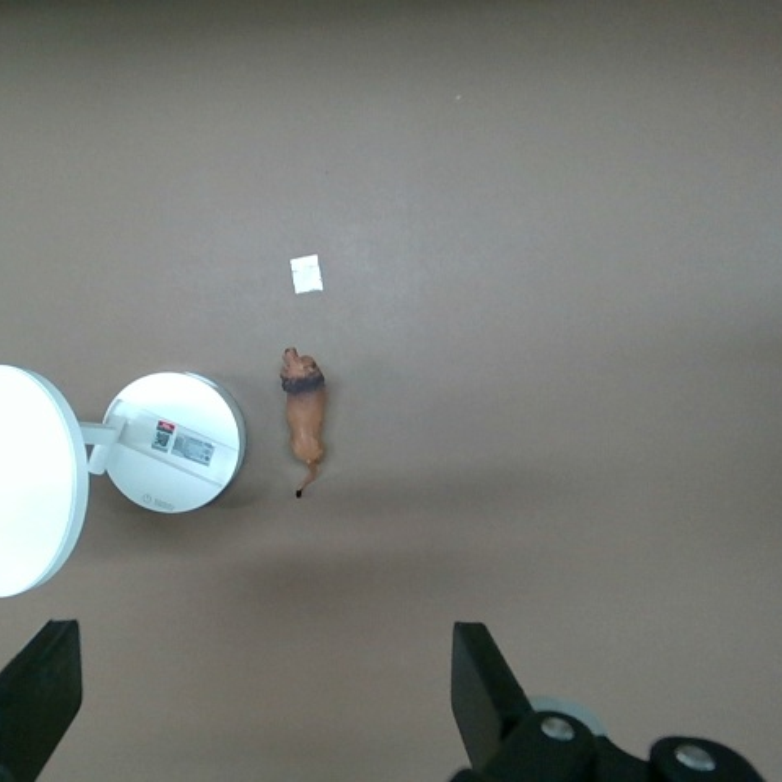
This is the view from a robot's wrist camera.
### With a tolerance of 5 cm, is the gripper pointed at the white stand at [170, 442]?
No.

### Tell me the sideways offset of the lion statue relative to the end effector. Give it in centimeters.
That's 0.9 cm to the right.

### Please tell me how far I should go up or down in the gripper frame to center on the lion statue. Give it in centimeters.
It's 2.1 cm up.

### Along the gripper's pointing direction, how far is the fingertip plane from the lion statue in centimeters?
The lion statue is 32.9 cm ahead.

